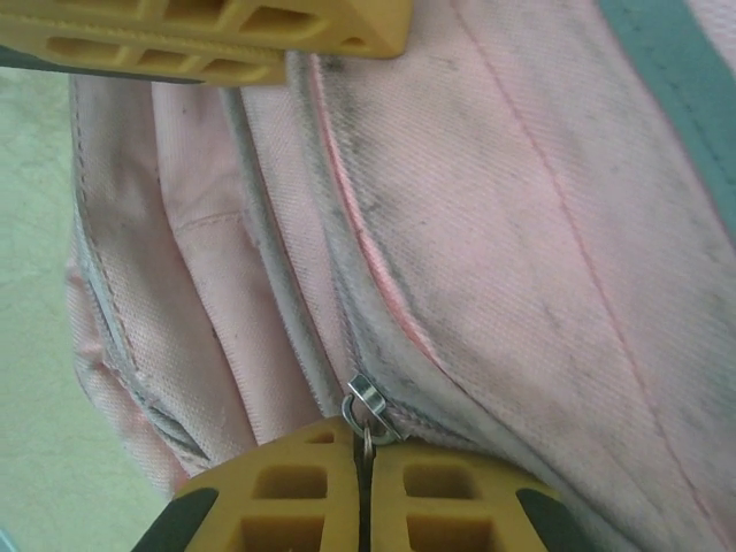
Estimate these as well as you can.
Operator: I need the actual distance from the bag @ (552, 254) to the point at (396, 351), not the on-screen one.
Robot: I'd say 3.2 centimetres.
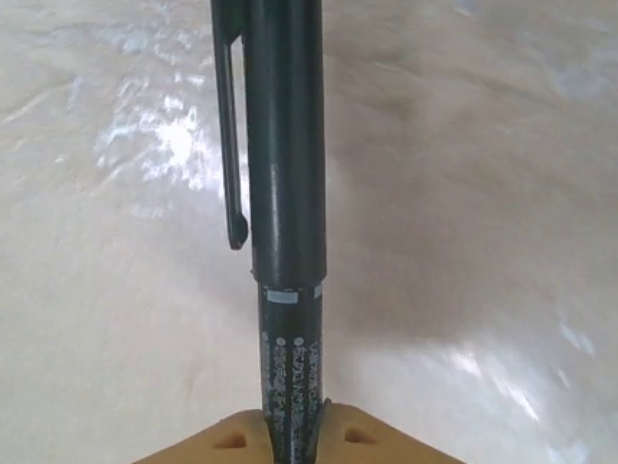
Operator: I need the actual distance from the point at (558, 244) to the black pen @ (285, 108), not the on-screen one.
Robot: I'd say 5.5 centimetres.
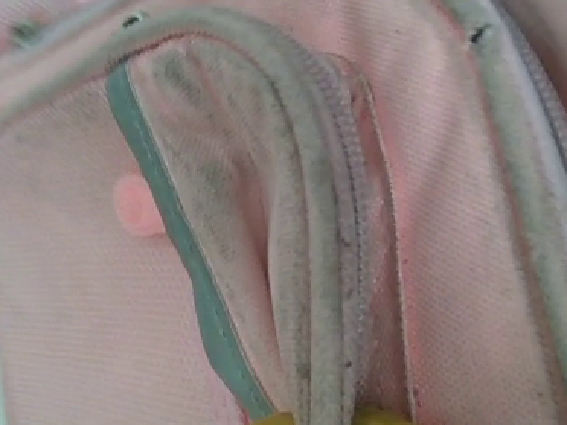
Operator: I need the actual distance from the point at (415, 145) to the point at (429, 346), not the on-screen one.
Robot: I'd say 3.2 centimetres.
